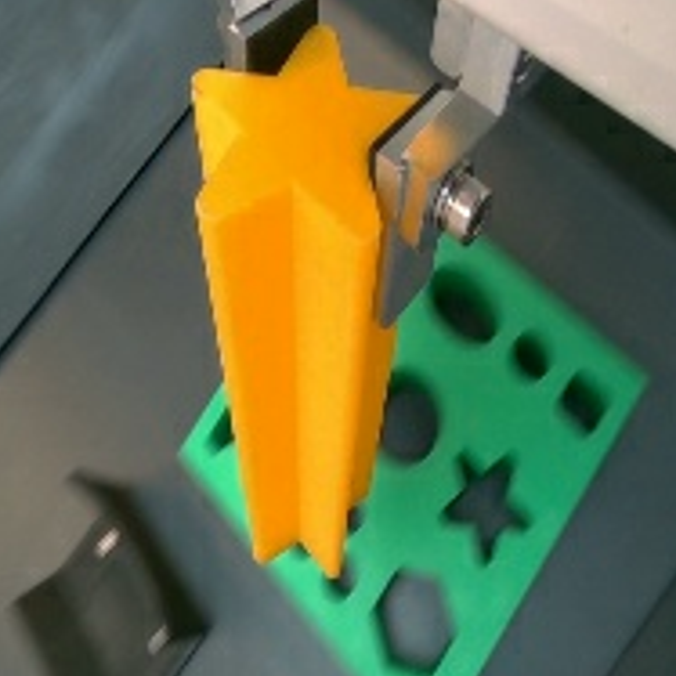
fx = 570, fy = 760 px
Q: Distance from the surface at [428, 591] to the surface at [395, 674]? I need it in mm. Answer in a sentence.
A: The 3D distance between the surface at [395, 674] and the surface at [428, 591] comes to 64 millimetres.
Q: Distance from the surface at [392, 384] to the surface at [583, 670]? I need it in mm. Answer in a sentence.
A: The 3D distance between the surface at [583, 670] and the surface at [392, 384] comes to 194 millimetres.
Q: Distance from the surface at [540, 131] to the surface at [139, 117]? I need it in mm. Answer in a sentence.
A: The 3D distance between the surface at [139, 117] and the surface at [540, 131] comes to 361 millimetres.
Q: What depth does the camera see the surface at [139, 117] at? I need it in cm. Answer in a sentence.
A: The surface at [139, 117] lies at roughly 52.5 centimetres from the camera.
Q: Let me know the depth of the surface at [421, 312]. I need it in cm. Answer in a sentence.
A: Looking through the camera, the surface at [421, 312] is about 41.0 centimetres away.
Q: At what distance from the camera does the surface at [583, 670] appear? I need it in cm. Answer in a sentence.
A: The z-distance from the camera to the surface at [583, 670] is 38.8 centimetres.
